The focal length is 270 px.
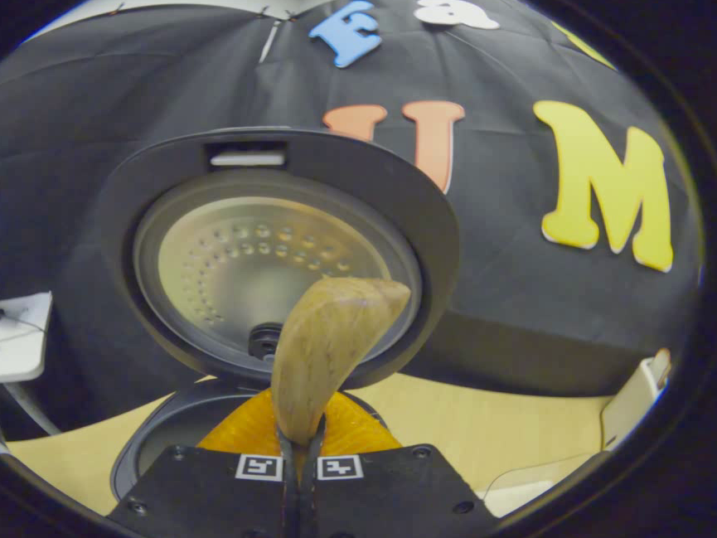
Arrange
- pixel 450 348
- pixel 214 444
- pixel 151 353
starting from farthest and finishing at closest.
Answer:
pixel 151 353 > pixel 450 348 > pixel 214 444

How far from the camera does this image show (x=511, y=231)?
0.405 meters

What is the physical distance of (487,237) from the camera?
0.425 metres

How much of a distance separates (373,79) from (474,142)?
305mm

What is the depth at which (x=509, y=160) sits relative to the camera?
390 mm

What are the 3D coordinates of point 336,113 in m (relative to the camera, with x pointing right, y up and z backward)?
(-0.032, 0.422, -0.533)

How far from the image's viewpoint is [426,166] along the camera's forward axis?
462mm

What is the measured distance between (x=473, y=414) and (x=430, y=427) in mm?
106

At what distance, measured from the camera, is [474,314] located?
444 millimetres

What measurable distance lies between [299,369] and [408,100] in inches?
23.54

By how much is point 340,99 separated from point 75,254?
3.024 ft

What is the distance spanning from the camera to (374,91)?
19.16 inches

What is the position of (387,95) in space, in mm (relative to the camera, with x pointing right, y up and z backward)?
(91, 434, -474)

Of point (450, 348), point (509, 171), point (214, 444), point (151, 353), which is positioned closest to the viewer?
point (214, 444)

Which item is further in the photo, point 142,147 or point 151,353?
point 151,353

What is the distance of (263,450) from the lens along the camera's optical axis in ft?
0.229

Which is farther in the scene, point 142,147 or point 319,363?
point 142,147

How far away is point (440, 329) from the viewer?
1.571ft

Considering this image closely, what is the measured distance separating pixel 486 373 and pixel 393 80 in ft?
2.388

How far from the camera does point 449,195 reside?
1.470ft

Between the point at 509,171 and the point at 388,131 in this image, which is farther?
the point at 388,131

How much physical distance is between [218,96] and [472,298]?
912 millimetres

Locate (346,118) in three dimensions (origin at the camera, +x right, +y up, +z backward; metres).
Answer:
(-0.009, 0.394, -0.523)
